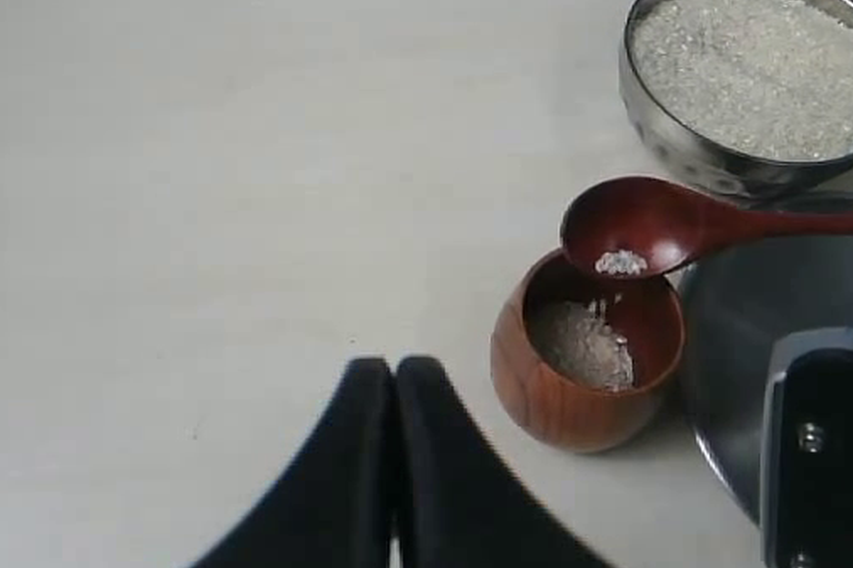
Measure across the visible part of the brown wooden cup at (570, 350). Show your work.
Physical span ~ 7.4 cm
Edges: (495, 331), (671, 377)
Apparent span = sqrt((671 - 495)**2 + (377 - 331)**2) = 182 px
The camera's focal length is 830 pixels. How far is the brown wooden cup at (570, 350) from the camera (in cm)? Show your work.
Distance from the camera = focal length * physical span / apparent span = 830 * 7.4 / 182 = 33.7 cm
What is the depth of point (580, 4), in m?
0.534
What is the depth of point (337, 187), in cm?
45.1
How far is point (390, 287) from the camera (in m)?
0.419
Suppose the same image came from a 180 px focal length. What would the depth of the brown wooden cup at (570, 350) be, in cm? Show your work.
Distance from the camera = focal length * physical span / apparent span = 180 * 7.4 / 182 = 7.3 cm
